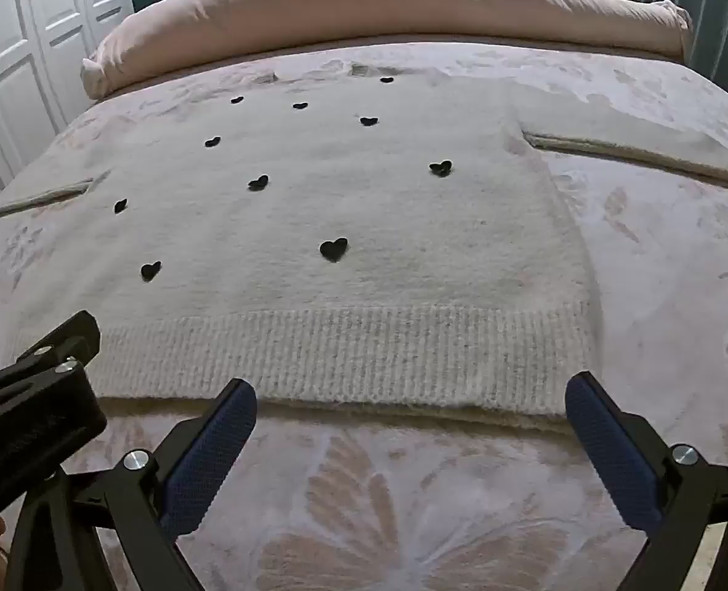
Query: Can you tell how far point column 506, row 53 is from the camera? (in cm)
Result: 59 centimeters
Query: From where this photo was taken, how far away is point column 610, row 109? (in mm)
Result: 414 millimeters
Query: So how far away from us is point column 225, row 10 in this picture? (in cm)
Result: 62 centimeters
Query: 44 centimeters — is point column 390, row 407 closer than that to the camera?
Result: yes
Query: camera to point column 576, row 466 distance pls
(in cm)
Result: 16 centimeters
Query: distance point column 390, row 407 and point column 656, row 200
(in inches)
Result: 13 inches
